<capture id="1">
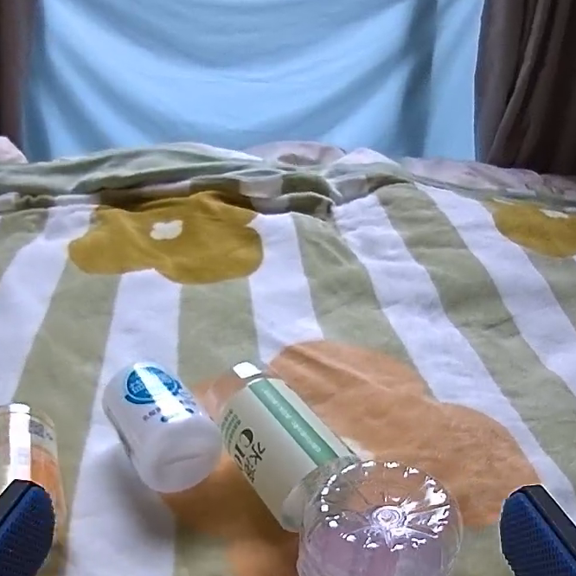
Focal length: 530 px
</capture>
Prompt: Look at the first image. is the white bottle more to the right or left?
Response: Left

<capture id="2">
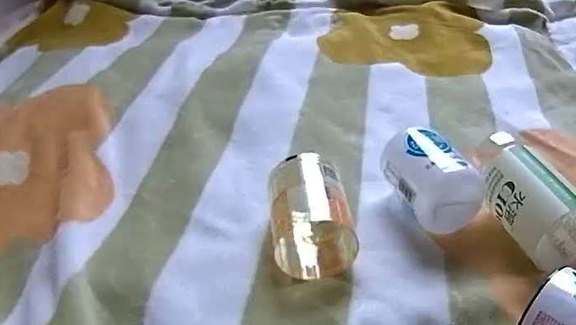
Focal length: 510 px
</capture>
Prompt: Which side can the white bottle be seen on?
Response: Right

